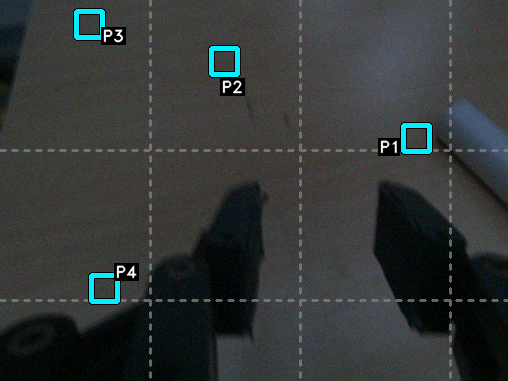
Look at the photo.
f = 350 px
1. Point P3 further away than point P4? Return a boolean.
true
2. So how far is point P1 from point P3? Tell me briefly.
271mm or so.
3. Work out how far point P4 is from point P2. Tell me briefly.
~174mm
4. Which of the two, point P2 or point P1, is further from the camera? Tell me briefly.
That would be point P2.
